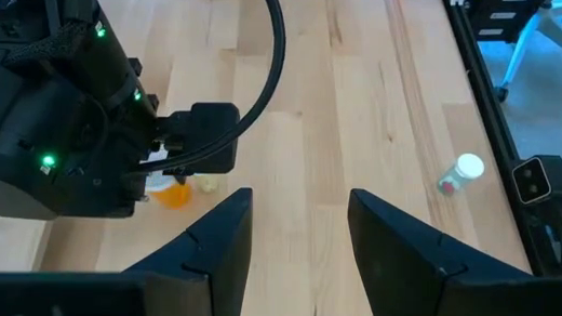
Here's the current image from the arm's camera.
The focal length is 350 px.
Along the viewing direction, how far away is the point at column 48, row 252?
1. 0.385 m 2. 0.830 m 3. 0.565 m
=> 1
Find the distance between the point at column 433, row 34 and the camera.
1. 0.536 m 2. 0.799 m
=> 1
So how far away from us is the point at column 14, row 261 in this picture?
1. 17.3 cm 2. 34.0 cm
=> 2
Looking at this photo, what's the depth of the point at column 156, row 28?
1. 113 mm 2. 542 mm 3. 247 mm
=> 2
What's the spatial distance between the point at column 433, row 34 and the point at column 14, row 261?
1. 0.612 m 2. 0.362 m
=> 1
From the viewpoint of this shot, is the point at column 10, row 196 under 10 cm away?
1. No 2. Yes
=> 1
